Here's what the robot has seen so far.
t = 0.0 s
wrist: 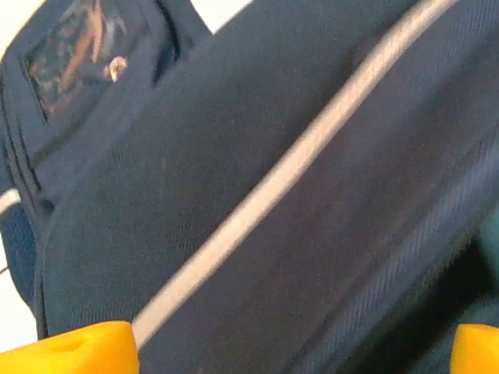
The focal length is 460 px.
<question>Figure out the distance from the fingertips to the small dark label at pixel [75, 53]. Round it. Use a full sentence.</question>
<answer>From the fingertips, the distance to the small dark label at pixel [75, 53] comes to 0.26 m.</answer>
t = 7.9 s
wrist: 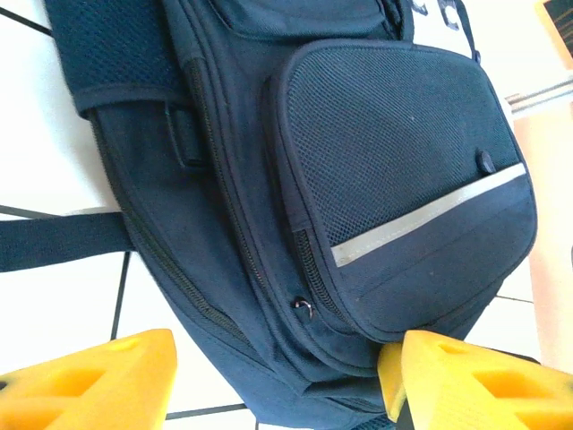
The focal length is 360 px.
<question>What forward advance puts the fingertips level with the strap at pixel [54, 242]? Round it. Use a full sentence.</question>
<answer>In the gripper's forward direction, the gap from the tips to the strap at pixel [54, 242] measures 0.08 m.</answer>
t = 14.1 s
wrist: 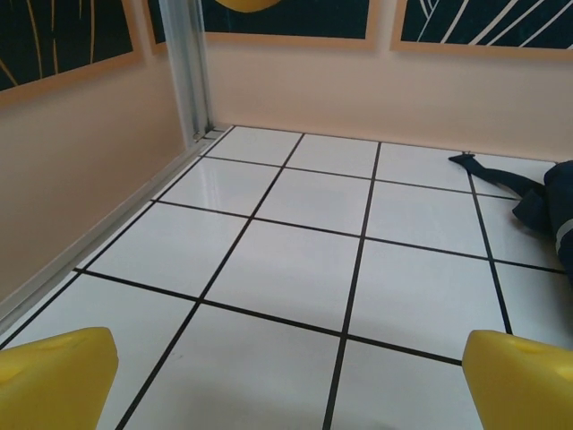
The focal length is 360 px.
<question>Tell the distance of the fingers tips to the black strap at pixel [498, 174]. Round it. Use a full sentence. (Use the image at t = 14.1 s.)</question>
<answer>The distance separating the black strap at pixel [498, 174] from the fingertips is 0.36 m.</answer>
